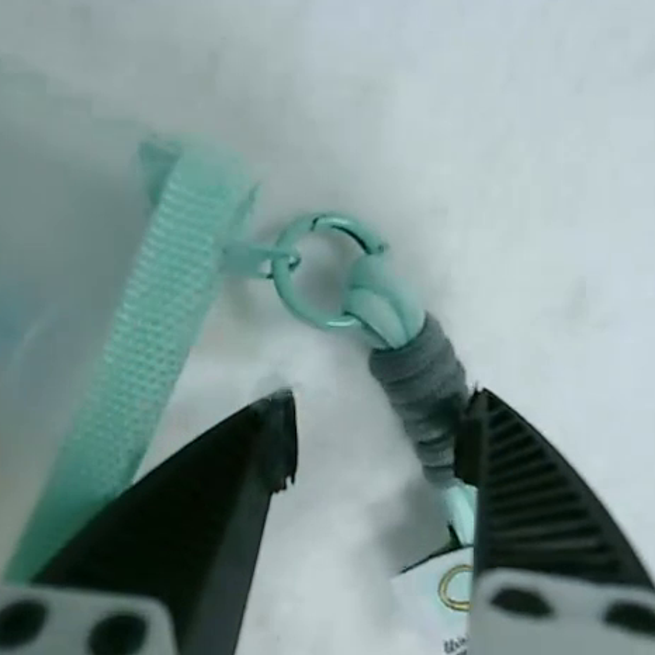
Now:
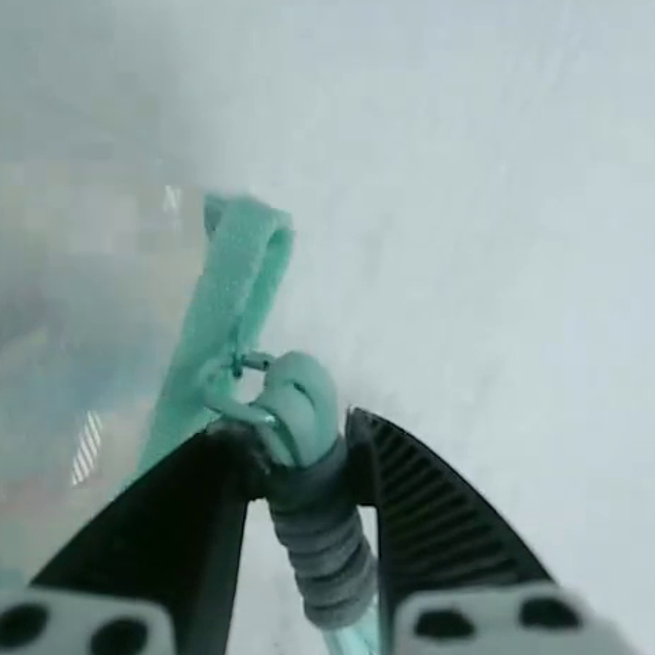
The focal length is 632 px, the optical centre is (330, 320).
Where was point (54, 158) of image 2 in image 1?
out of view
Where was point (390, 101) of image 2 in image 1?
out of view
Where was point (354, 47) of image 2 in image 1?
out of view
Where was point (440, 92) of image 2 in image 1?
out of view
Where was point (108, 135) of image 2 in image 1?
out of view
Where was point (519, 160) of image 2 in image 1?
out of view
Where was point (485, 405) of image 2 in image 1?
[565, 344]
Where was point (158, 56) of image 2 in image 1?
out of view
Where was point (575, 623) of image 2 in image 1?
on the gripper
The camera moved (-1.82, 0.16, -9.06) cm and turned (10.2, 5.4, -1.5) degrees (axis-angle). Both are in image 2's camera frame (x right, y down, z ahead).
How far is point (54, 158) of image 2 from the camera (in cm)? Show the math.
Same point in image 1: out of view, so can't triangulate
Depth by eye ≈ 21.4 cm
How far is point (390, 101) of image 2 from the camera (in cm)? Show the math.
Same point in image 1: out of view, so can't triangulate
Depth by eye ≈ 22.6 cm
